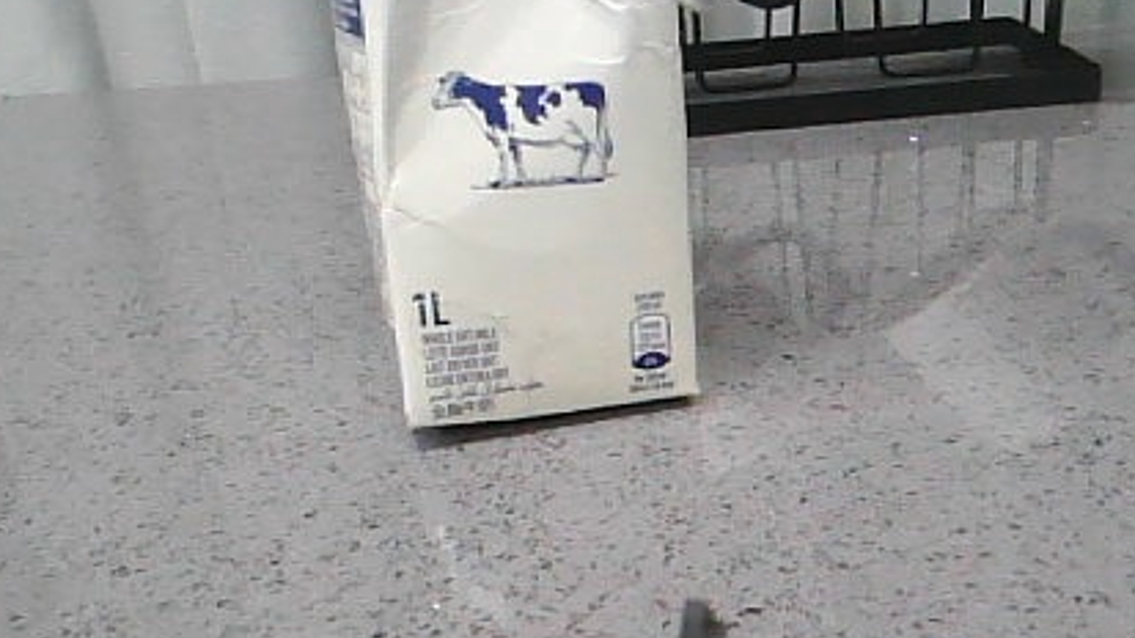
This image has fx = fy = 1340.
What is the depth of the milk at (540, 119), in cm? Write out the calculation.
Real size ≈ 7.5 cm
Edge pixels: (353, 131), (682, 110)
Apparent size = √((682 - 353)² + (131 - 110)²) = 330 px
Distance = focal length · real size / apparent size = 1340 · 7.5 / 330 = 30.5 cm
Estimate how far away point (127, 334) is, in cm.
42.0
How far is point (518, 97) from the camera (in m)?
0.301
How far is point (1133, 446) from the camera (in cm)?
31.1
